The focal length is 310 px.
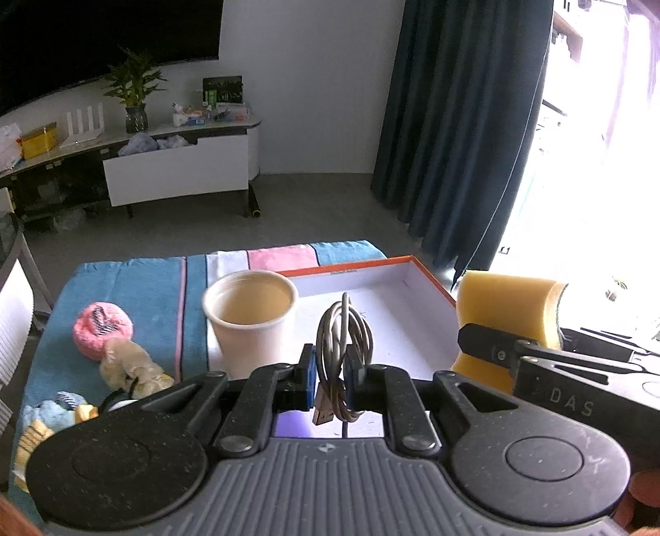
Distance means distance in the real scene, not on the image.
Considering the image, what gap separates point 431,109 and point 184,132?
1.021m

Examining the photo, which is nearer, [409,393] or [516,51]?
[409,393]

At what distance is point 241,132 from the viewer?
1.126m

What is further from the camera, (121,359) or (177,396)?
(121,359)

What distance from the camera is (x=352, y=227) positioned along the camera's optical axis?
141.1 cm

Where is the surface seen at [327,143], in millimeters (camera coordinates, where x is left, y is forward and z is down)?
(5, 1621, -780)

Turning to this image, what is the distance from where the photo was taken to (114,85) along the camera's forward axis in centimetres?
87.8

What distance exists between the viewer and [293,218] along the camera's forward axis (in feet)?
4.670

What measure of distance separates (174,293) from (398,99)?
1.418m

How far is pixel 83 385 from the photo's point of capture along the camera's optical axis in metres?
0.268

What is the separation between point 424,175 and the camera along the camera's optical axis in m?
1.294

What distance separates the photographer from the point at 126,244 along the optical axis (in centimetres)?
114.6

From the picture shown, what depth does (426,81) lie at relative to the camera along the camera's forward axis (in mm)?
1142

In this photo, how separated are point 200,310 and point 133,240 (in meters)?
1.073

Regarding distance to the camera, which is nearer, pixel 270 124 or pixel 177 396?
pixel 177 396

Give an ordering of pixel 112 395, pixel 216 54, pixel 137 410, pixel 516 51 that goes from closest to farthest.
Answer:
pixel 137 410 → pixel 112 395 → pixel 516 51 → pixel 216 54

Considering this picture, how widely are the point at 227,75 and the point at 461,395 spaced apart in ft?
5.323

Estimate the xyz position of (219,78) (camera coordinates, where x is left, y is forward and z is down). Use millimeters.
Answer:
(512, 1150, -955)

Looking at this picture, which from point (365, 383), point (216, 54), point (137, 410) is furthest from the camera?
point (216, 54)

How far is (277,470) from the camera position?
0.051m

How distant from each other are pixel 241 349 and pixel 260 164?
60.30 inches

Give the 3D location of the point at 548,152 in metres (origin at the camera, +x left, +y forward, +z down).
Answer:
(-0.986, 1.028, -0.579)

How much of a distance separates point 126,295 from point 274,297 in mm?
268
